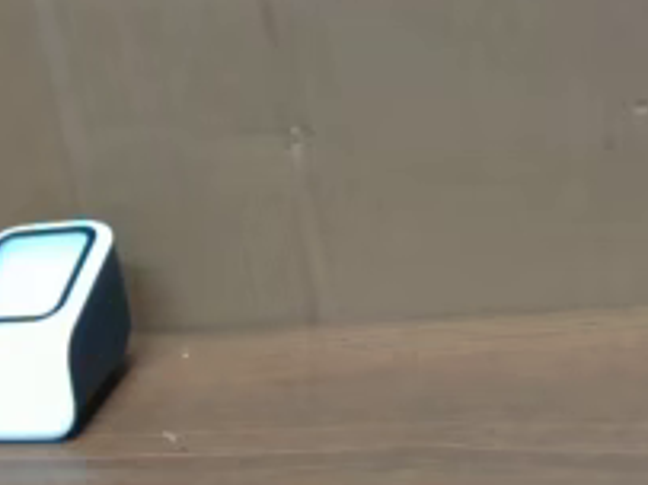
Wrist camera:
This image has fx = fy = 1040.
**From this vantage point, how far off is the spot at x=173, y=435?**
I'd estimate 21.3 in.

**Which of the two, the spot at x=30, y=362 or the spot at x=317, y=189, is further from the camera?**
The spot at x=317, y=189, by depth.

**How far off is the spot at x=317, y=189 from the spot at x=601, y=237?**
Straight line: 6.5 in.

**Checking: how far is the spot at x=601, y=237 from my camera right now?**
Roughly 23.7 in.

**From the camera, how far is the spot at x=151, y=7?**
The depth is 24.2 in.

